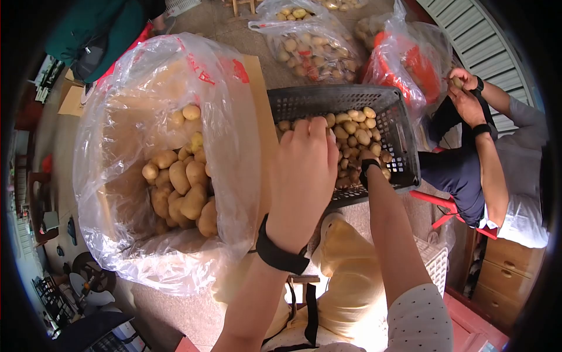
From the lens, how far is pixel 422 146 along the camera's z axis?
28.60 inches

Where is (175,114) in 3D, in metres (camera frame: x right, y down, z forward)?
(-0.292, -0.198, 0.416)

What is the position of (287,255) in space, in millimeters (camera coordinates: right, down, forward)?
(8, 71, 175)

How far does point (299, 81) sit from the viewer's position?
71.1cm

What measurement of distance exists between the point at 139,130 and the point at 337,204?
0.580 metres

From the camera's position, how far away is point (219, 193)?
26.9cm

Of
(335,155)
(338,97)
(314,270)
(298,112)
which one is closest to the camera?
(335,155)

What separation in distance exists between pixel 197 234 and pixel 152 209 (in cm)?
19.8

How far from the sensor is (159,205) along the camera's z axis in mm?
374

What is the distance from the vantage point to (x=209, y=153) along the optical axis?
26.2cm

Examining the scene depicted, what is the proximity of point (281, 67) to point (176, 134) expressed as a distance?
558 millimetres

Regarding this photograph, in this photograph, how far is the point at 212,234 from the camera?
12.37 inches

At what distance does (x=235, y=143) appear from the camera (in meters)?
0.265

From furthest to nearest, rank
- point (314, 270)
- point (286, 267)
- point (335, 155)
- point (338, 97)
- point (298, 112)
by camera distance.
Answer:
1. point (314, 270)
2. point (298, 112)
3. point (338, 97)
4. point (335, 155)
5. point (286, 267)

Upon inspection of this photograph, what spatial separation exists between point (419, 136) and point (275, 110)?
0.787 meters

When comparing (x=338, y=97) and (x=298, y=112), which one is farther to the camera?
(x=298, y=112)

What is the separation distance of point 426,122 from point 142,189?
1.213 metres

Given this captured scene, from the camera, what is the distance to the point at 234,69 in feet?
0.879

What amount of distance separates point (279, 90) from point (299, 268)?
1.407 feet

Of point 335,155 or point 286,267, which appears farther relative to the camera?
point 335,155

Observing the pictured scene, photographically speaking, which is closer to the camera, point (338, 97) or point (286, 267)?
point (286, 267)

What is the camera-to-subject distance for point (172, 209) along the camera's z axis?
349mm

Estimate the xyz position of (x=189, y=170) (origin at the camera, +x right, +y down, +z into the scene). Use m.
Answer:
(-0.195, -0.033, 0.356)
